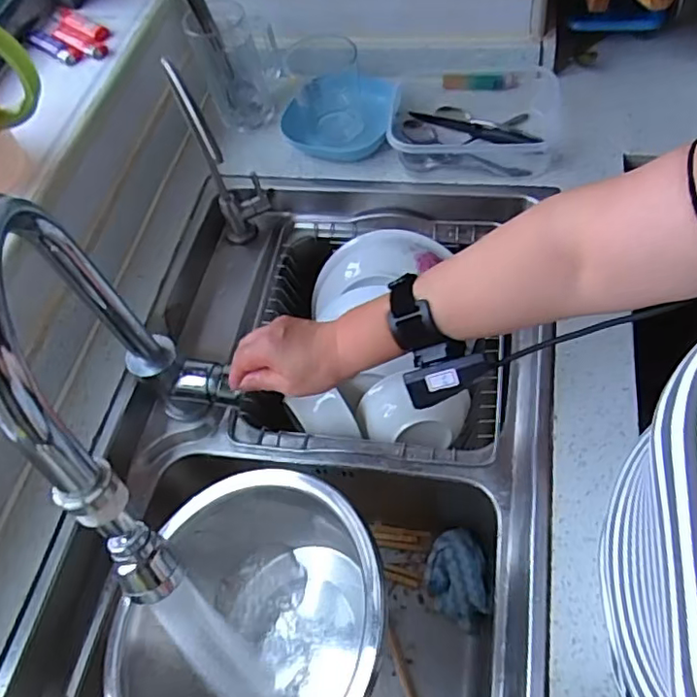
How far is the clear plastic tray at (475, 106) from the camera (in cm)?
73.7
